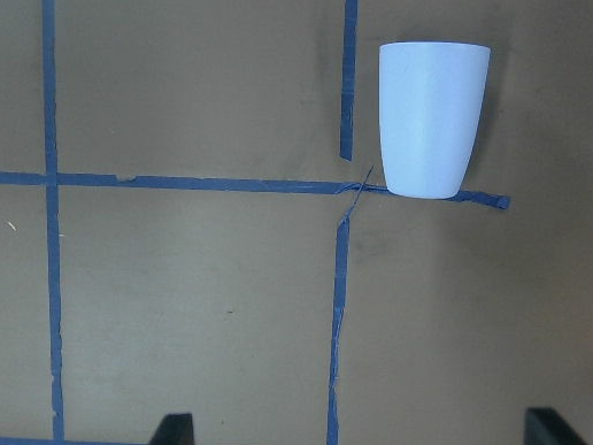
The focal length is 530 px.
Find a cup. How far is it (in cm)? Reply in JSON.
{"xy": [432, 82], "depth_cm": 36.1}
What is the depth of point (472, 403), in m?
0.459
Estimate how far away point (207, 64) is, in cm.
42.8
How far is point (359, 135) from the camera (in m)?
0.434
